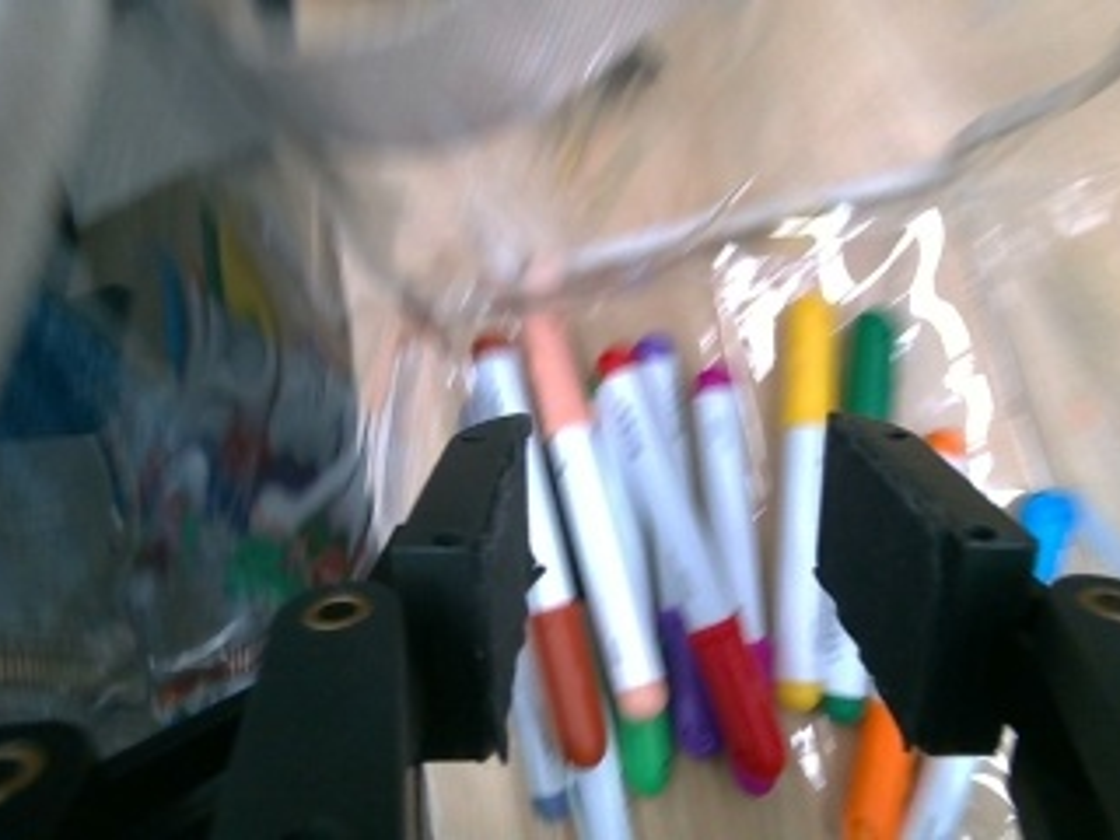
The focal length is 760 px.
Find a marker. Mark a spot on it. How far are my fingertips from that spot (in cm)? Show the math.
Where the fingertips would meet: at (671, 464), depth ≈ 11.2 cm
Marker: at (631, 656), depth ≈ 23.5 cm
Forward = object depth − fingertip depth = 23.5 − 11.2 = 12.3 cm
Right of the fingertips ≈ -0.2 cm
Down from the fingertips ≈ 6.7 cm
Distance = √(forward² + right² + down²) = √(12.3² + (-0.2)² + 6.7²) = 14.0 cm
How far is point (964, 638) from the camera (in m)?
0.075
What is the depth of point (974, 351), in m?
0.265
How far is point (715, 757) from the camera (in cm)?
24.2
